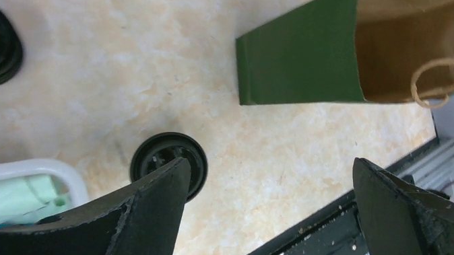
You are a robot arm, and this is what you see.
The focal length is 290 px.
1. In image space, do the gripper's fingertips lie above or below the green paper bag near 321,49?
below
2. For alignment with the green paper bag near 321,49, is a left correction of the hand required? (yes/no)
no
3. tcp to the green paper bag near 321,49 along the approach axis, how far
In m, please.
0.173
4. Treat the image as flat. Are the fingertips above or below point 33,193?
above
